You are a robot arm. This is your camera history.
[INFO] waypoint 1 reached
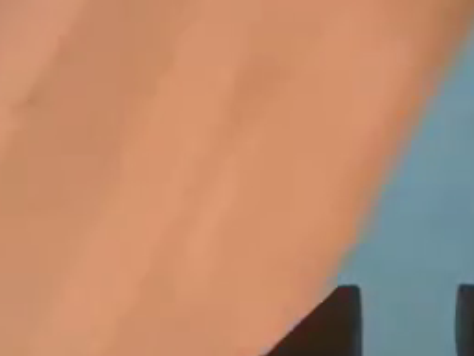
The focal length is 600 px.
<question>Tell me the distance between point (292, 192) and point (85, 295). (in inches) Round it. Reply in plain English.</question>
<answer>My estimate is 3 inches.</answer>
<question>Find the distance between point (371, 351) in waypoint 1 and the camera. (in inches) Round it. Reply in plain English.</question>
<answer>Depth: 7 inches.</answer>
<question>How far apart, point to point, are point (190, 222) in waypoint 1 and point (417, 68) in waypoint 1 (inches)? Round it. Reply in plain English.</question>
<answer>Straight line: 4 inches.</answer>
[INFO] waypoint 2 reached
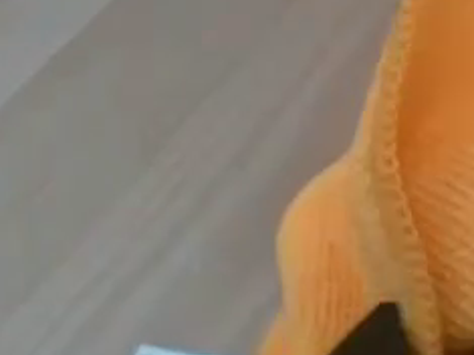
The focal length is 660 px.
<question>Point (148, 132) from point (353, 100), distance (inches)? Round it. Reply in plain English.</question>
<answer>2 inches</answer>
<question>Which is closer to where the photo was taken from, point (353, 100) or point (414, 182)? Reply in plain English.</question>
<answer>Point (414, 182), it seems.</answer>
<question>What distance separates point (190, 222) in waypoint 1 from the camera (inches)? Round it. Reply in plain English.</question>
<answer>Its depth is about 8 inches.</answer>
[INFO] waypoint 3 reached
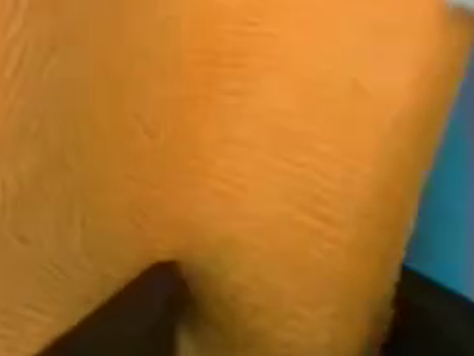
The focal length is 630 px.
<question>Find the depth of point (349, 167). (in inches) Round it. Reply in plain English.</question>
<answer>Looks like 4 inches.</answer>
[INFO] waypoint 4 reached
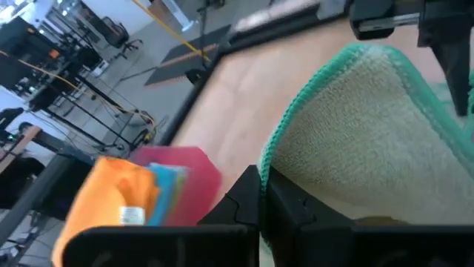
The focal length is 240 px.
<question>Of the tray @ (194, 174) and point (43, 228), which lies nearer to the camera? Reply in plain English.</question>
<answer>Pretty sure it's the tray @ (194, 174).</answer>
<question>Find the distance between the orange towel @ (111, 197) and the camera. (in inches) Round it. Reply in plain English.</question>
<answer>It's roughly 11 inches from the lens.</answer>
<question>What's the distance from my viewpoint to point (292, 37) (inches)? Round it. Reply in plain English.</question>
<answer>Roughly 20 inches from the viewpoint.</answer>
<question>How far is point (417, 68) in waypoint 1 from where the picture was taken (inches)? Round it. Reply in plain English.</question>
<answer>Approximately 9 inches.</answer>
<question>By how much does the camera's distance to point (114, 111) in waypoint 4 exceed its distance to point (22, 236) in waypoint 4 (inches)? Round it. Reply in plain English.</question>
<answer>by 51 inches</answer>
